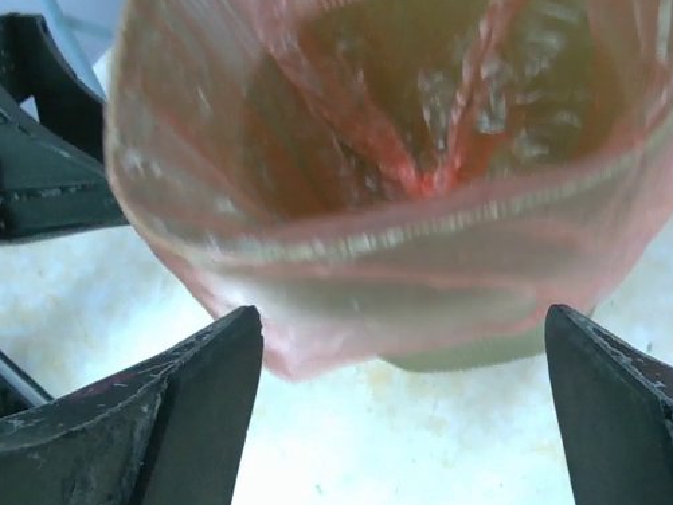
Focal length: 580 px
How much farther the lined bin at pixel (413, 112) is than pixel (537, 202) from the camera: 9.5 in.
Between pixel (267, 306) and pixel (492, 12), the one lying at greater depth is pixel (492, 12).
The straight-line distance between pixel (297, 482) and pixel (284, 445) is 1.3 in.
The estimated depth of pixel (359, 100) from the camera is 16.1 in.
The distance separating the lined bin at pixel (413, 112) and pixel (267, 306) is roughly 10.0 in.
